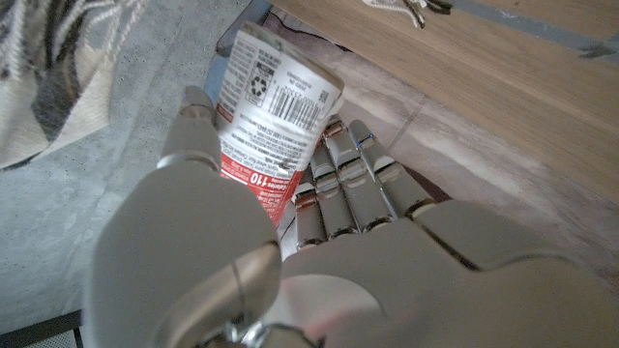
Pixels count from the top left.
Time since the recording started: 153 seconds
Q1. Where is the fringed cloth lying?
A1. The fringed cloth is lying on the grey surface.

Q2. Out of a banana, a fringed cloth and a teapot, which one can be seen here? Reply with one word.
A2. Cloth

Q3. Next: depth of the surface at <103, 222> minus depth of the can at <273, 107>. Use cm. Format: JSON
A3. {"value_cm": 77.5}

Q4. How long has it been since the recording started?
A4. It has been 153 seconds since the recording started.

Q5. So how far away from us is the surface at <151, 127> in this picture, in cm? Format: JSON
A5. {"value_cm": 76.9}

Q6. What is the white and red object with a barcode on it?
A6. It is a food or drink container with a printed label.

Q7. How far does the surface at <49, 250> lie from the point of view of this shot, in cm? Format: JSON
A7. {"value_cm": 79.8}

